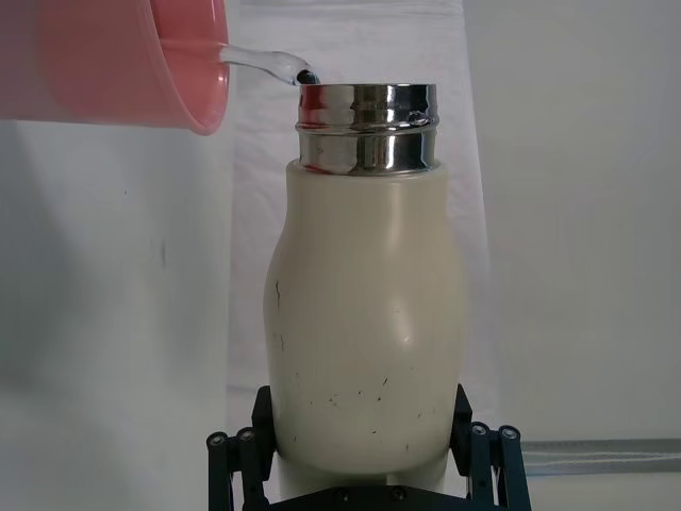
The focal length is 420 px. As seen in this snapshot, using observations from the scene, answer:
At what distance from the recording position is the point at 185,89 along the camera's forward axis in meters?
0.138

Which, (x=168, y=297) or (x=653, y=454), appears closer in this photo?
(x=168, y=297)

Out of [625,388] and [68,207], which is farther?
[625,388]

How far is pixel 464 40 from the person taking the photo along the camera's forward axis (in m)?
0.590

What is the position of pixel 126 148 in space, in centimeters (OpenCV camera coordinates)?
(-12.5, -6.5, 23.9)

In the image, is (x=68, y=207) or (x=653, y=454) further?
(x=653, y=454)

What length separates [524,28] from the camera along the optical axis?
752mm

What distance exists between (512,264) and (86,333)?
68.6 cm

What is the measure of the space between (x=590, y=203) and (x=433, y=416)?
2.449 ft

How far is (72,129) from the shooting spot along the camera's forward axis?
0.625 ft

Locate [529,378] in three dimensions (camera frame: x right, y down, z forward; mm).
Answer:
(318, 199, 713)

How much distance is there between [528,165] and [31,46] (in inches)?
30.70

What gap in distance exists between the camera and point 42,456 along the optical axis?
0.542ft

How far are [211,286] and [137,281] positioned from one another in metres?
0.139

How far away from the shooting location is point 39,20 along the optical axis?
9.0 cm

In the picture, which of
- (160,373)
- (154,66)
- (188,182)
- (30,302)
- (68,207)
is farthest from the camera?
(188,182)

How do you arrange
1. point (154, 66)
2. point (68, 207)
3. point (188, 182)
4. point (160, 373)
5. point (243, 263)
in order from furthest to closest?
point (243, 263)
point (188, 182)
point (160, 373)
point (68, 207)
point (154, 66)

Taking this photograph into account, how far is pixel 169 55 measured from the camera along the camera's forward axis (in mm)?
140

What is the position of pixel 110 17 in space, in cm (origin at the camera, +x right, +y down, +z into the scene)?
(-5.0, -5.2, 8.8)

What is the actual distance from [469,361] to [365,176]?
43.0 centimetres

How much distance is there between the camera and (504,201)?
2.456 ft

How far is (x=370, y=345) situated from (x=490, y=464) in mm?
65

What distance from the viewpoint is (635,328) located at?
0.719 m
